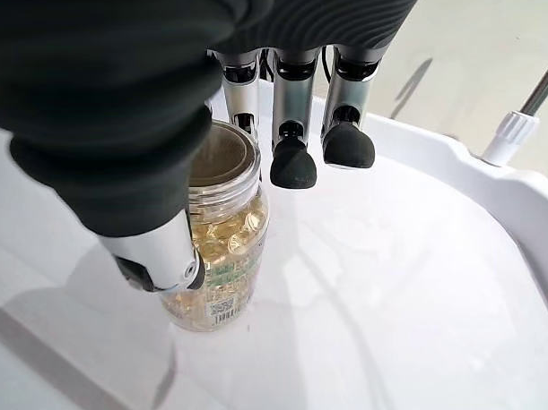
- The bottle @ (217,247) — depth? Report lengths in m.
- about 0.099 meters
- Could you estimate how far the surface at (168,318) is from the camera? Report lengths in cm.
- about 15.0 centimeters
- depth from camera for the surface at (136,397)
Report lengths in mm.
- about 116 millimeters
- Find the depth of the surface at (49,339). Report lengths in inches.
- about 4.9 inches
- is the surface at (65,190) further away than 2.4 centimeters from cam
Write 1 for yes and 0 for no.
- 1
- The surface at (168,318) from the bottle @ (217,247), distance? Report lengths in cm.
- about 7.8 centimeters
